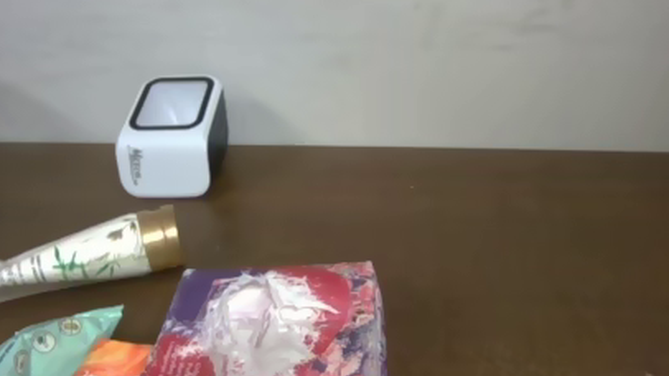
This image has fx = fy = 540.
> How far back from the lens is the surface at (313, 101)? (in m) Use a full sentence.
The depth of the surface at (313, 101) is 0.628 m.
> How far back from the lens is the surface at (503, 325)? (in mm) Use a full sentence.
In this image, the depth of the surface at (503, 325) is roughly 348 mm.
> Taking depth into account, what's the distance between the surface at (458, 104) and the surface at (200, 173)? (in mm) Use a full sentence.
Between the surface at (458, 104) and the surface at (200, 173), the distance is 294 mm.
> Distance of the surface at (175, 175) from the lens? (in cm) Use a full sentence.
Along the camera's viewing axis, the surface at (175, 175) is 53.1 cm out.
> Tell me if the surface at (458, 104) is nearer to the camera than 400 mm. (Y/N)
N
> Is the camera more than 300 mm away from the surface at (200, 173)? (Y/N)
Y
